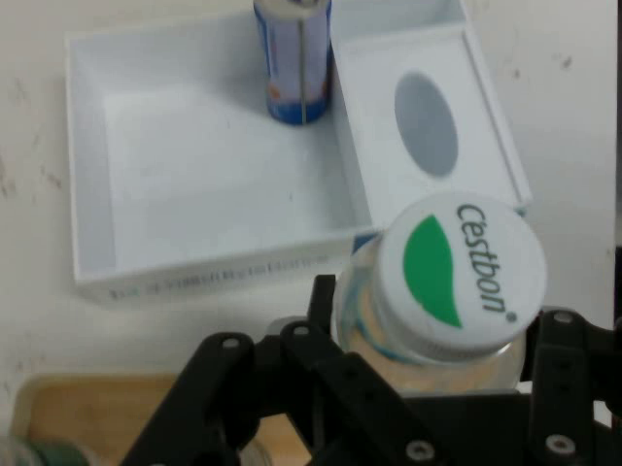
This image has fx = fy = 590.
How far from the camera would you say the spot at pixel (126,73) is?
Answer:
Approx. 48.7 centimetres
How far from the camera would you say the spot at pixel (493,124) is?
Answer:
Approx. 42.2 centimetres
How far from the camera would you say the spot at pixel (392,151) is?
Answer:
Approx. 41.4 centimetres
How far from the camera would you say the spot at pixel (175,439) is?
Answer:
Approx. 10.4 centimetres
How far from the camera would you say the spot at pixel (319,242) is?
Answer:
Approx. 38.4 centimetres
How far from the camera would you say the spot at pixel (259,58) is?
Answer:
Approx. 50.0 centimetres
